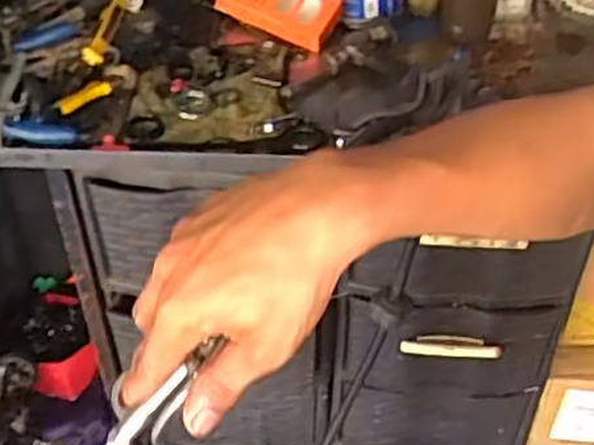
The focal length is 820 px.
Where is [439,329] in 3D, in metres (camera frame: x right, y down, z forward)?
(0.200, 0.151, 1.149)

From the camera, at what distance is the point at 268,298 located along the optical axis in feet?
1.283

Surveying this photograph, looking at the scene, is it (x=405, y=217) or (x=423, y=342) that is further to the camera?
(x=423, y=342)

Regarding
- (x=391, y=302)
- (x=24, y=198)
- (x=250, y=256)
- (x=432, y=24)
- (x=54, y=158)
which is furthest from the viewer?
(x=24, y=198)

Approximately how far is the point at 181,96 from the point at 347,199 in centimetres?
73.7

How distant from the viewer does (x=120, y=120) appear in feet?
3.459

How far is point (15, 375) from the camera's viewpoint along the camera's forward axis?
2.045 feet

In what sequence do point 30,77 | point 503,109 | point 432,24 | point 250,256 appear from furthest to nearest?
point 432,24 > point 30,77 > point 503,109 > point 250,256

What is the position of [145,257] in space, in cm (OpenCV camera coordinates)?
(-20.5, 4.8, 111.6)

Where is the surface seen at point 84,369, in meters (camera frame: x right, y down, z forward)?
(-0.387, 0.268, 1.488)

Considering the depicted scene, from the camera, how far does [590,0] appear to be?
120.8 centimetres

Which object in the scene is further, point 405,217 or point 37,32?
point 37,32

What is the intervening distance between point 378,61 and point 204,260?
2.573 ft

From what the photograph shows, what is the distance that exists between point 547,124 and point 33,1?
94.8 cm

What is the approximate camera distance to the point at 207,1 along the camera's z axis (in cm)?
123.6

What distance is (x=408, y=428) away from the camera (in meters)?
1.325

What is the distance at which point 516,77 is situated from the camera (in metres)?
1.148

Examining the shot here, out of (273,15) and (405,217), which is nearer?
(405,217)

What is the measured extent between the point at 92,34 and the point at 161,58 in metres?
0.096

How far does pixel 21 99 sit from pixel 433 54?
1.858 ft

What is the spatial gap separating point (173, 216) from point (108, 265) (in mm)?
159

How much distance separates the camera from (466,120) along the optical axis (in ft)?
1.509

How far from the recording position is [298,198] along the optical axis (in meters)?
0.394
